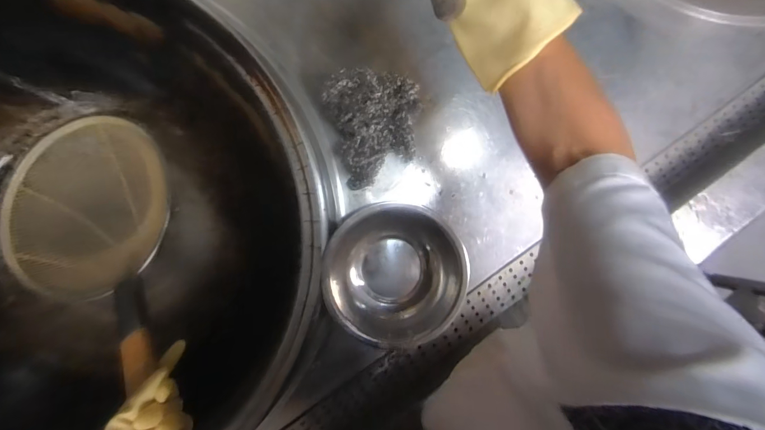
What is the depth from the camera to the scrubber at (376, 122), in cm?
52.9
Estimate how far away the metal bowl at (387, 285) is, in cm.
53.0
